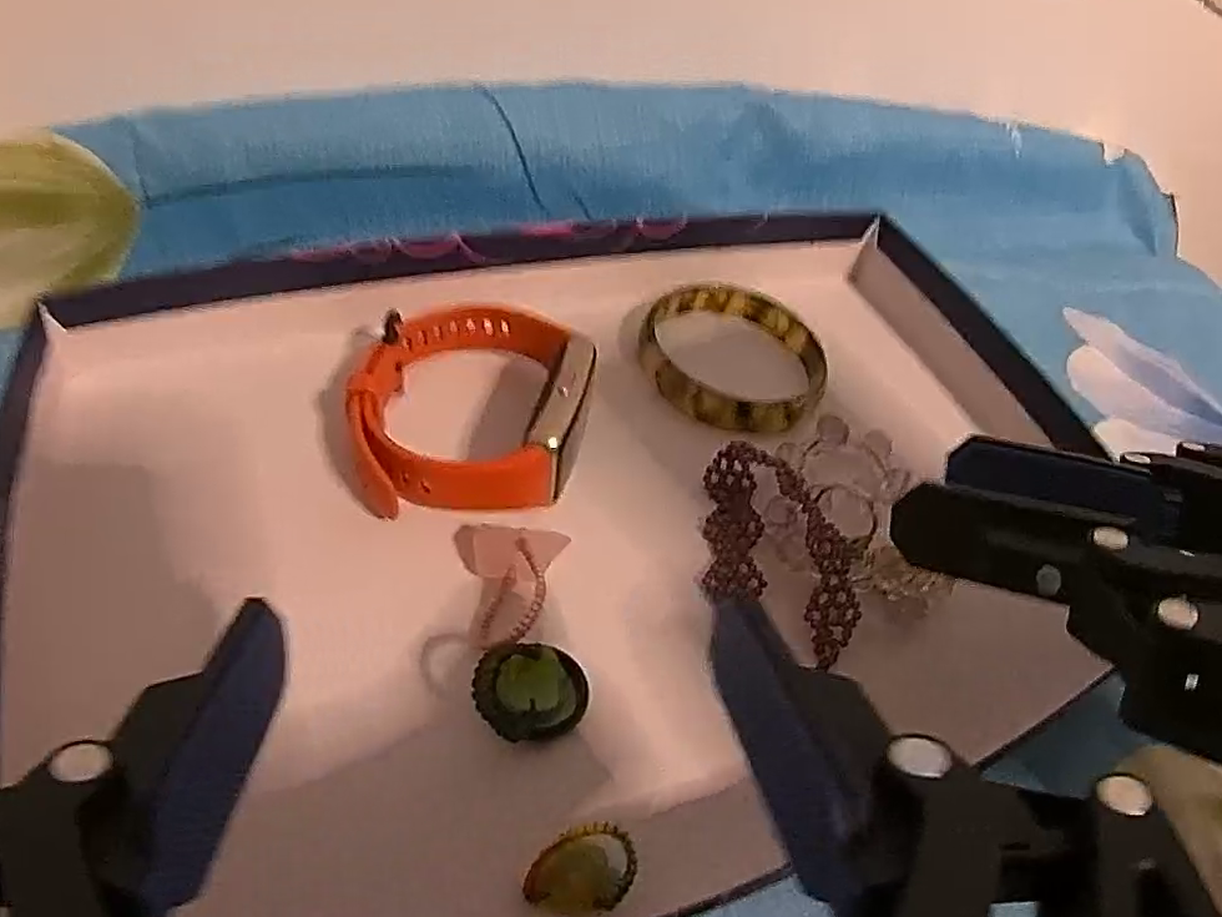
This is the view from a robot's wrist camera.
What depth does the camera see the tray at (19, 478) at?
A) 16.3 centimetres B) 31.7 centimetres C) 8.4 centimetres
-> A
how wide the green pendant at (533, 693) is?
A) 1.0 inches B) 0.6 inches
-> A
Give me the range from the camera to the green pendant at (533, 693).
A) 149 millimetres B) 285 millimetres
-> A
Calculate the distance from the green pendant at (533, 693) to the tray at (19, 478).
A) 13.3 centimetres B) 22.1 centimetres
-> A
